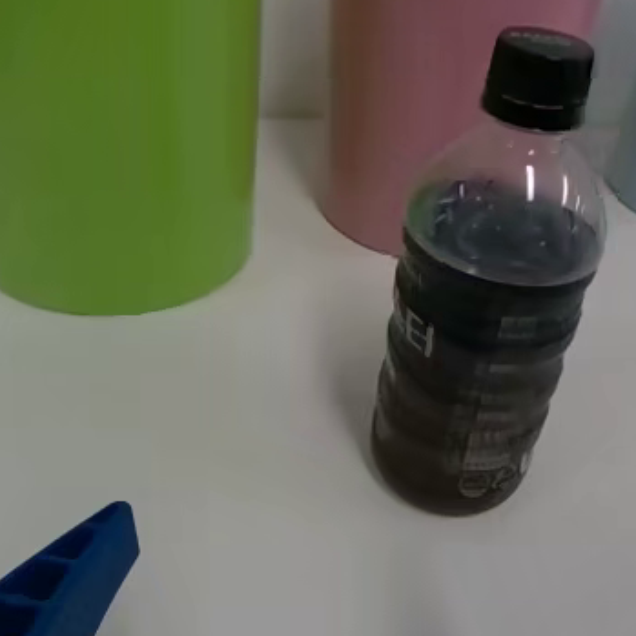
The real width of the PET bottle is roughly 0.06m.
The camera sees the PET bottle at a depth of 0.23m.
